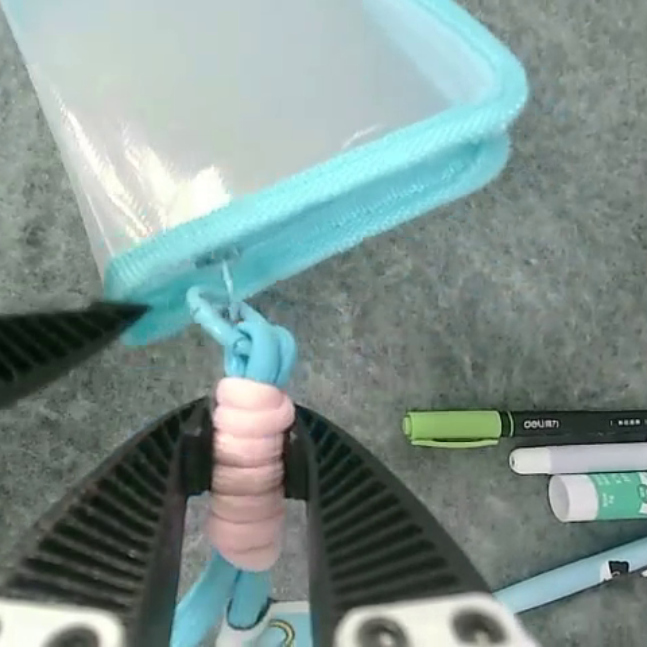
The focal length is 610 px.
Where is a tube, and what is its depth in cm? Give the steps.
Location: (627, 496)
Opposite edges: (627, 472), (629, 520)
Apparent span = √((629 - 627)² + (520 - 472)²) = 48 px
Physical span ≈ 2.0 cm
Distance from the camera = focal length · physical span / apparent span = 610 · 2.0 / 48 = 25.4 cm
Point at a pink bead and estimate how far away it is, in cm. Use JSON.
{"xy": [250, 472], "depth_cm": 12.6}
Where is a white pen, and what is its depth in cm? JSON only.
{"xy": [607, 458], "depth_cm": 26.7}
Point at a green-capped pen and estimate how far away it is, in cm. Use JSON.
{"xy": [546, 427], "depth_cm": 26.5}
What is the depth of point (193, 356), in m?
0.268
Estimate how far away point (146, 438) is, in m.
0.117
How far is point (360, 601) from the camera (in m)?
0.082
